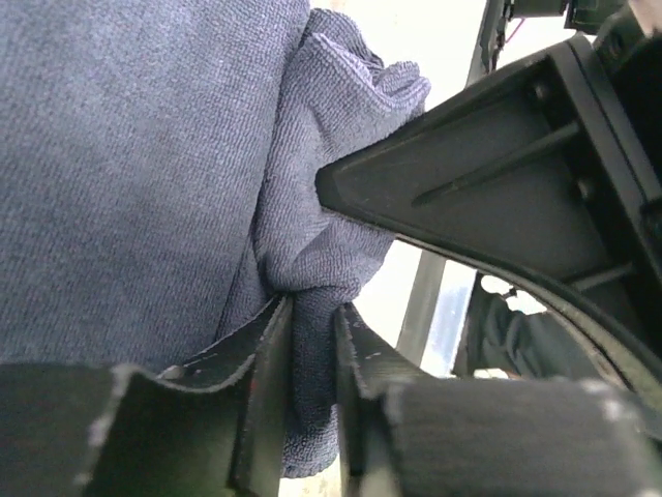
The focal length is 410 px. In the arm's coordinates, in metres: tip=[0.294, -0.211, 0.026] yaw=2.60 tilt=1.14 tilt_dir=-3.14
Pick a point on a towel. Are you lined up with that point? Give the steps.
Towel: pixel (171, 126)
Where the gripper would land if it went straight down: (313, 299)
Gap right in the picture: about -0.042 m
Gap up in the picture: about 0.064 m
Picture right, in the arm's axes = (cos(yaw), sin(yaw)) = (cos(2.60), sin(2.60)) = (-0.857, 0.516)
Picture up, in the arm's axes = (-sin(yaw), cos(yaw)) = (-0.516, -0.857)
Move = gap right * picture right + gap up * picture up = -0.042 * (-0.857, 0.516) + 0.064 * (-0.516, -0.857) = (0.003, -0.077) m
New position = tip + move = (0.294, -0.211) + (0.003, -0.077) = (0.297, -0.288) m
Length of the move = sqrt(0.003^2 + (-0.077)^2) = 0.077 m
Lined up (within 0.02 m)? 0.077 >= 0.02, so no
